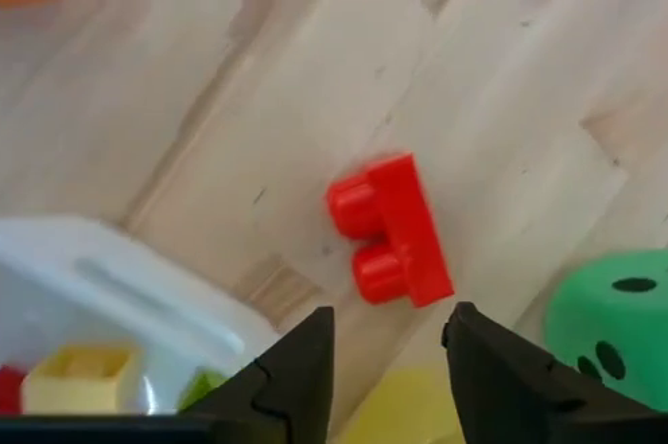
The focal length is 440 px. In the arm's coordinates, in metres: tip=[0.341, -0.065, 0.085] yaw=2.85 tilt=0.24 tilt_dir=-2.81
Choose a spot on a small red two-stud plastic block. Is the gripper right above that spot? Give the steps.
Small red two-stud plastic block: at (377, 203)
Going straight down, the gripper lands at: (331, 243)
Error right in the image ≈ 0.016 m
Error up in the image ≈ 0.021 m
Image right, in the arm's axes = (cos(yaw), sin(yaw)) = (cos(2.85), sin(2.85)) = (-0.958, 0.287)
Image up, in the arm's axes = (-sin(yaw), cos(yaw)) = (-0.287, -0.958)
Move = error right * image right + error up * image up = 0.016 * (-0.958, 0.287) + 0.021 * (-0.287, -0.958) = (-0.021, -0.016) m
New position = tip + move = (0.341, -0.065) + (-0.021, -0.016) = (0.320, -0.081) m
Distance to move = sqrt((-0.021)^2 + (-0.016)^2) = 0.026 m
Lined up (within 0.02 m)? 0.026 >= 0.02, so no
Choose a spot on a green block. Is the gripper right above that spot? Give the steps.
Green block: at (661, 315)
Going straight down, the gripper lands at: (331, 243)
Error right in the image ≈ 0.122 m
Error up in the image ≈ -0.021 m
Image right, in the arm's axes = (cos(yaw), sin(yaw)) = (cos(2.85), sin(2.85)) = (-0.958, 0.287)
Image up, in the arm's axes = (-sin(yaw), cos(yaw)) = (-0.287, -0.958)
Move = error right * image right + error up * image up = 0.122 * (-0.958, 0.287) + (-0.021) * (-0.287, -0.958) = (-0.111, 0.055) m
New position = tip + move = (0.341, -0.065) + (-0.111, 0.055) = (0.230, -0.010) m
Distance to move = sqrt((-0.111)^2 + 0.055^2) = 0.124 m
Lined up (within 0.02 m)? 0.124 >= 0.02, so no
